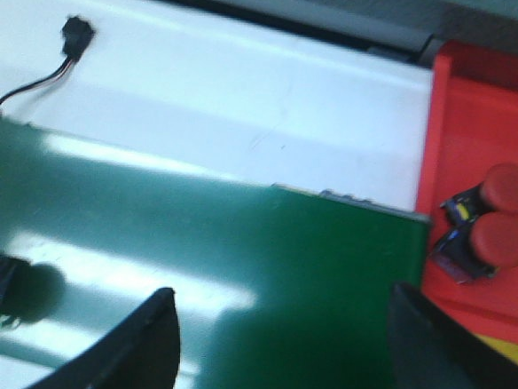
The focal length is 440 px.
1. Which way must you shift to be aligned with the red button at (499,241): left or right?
right
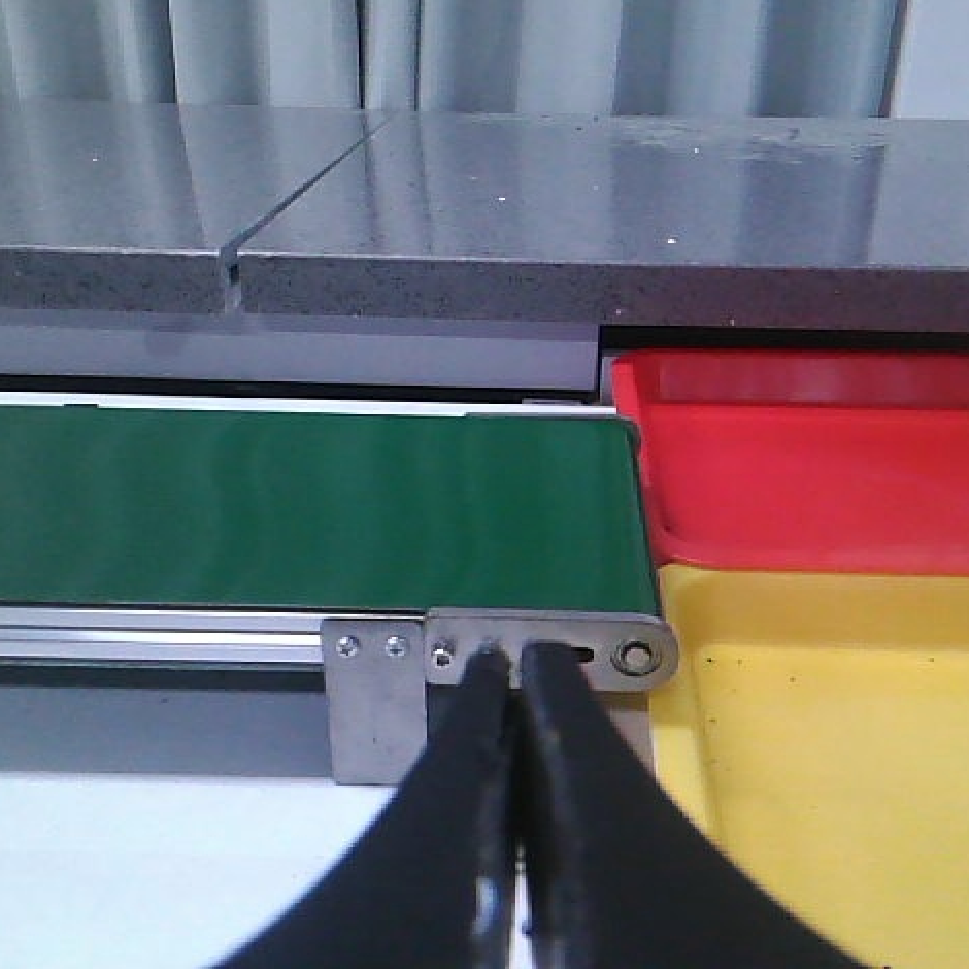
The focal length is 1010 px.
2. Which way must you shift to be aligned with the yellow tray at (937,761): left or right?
right
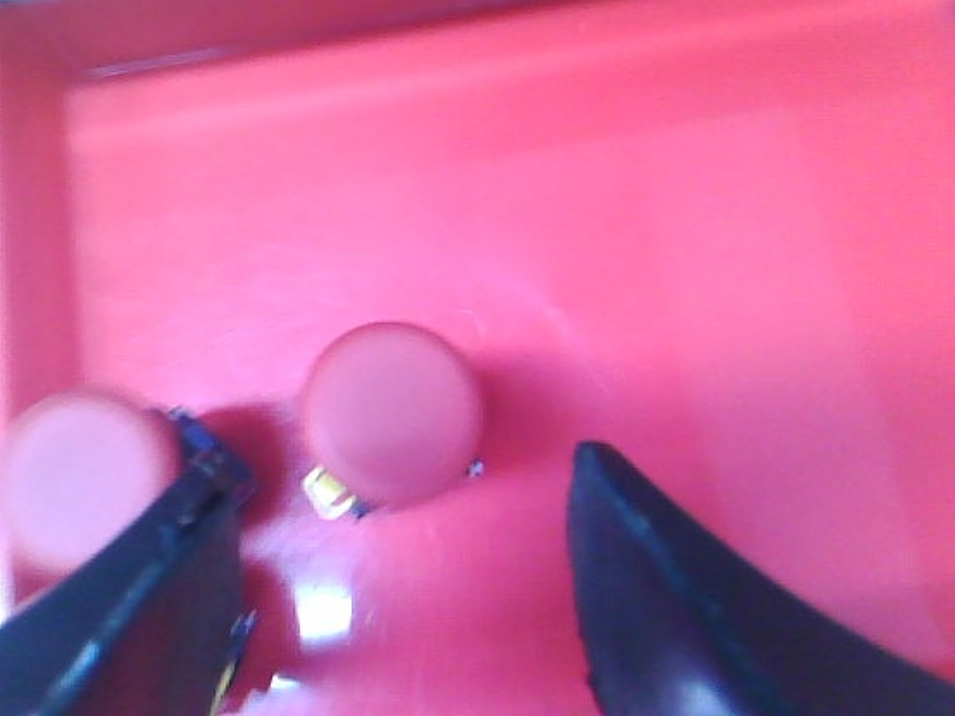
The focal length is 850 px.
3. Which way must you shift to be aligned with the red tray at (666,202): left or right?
right
